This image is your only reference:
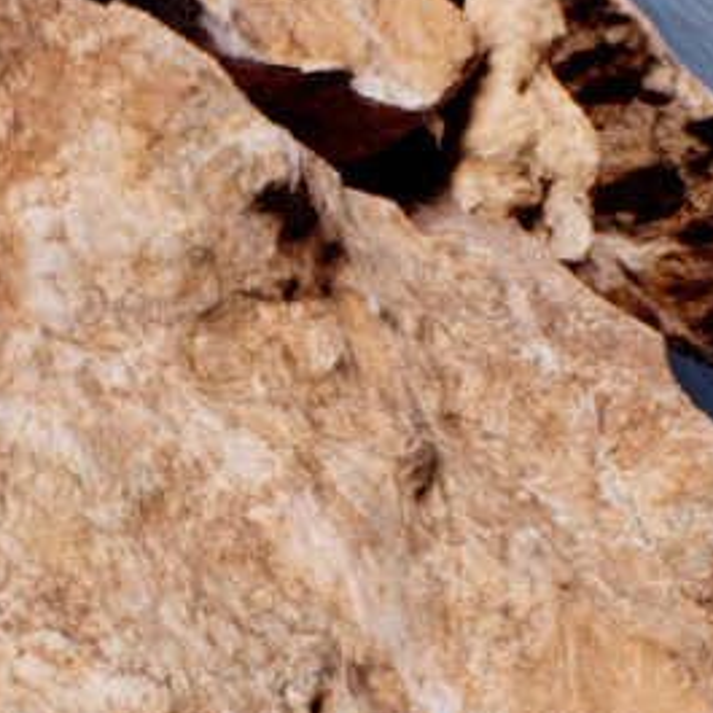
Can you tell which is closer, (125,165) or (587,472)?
(125,165)

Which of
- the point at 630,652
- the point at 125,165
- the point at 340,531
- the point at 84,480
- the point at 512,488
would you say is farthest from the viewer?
the point at 512,488

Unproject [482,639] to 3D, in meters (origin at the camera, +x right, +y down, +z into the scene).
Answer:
(2.94, 6.98, 21.60)

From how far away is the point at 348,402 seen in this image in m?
24.4

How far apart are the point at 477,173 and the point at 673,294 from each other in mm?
27767

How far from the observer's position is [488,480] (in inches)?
1066

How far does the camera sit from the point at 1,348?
689 inches

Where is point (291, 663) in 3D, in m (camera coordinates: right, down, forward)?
(-1.32, 6.21, 16.92)

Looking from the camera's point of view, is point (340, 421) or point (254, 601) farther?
point (340, 421)

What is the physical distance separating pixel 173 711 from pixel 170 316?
1077cm

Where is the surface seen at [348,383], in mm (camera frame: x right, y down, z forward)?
(-389, 848, 24761)

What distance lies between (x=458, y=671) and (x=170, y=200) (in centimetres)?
1379

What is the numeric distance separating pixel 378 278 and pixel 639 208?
40.6m

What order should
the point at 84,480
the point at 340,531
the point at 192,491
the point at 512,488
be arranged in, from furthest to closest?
the point at 512,488 → the point at 340,531 → the point at 192,491 → the point at 84,480

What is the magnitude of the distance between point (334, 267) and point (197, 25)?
9.58 m

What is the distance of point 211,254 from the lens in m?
22.7

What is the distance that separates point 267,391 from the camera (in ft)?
73.9

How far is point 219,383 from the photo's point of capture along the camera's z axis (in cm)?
2178

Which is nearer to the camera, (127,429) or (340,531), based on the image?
(127,429)

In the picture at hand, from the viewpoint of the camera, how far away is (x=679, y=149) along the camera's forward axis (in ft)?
211

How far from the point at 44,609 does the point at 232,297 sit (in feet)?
36.6

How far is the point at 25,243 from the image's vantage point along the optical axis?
1919 cm

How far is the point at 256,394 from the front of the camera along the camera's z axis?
876 inches
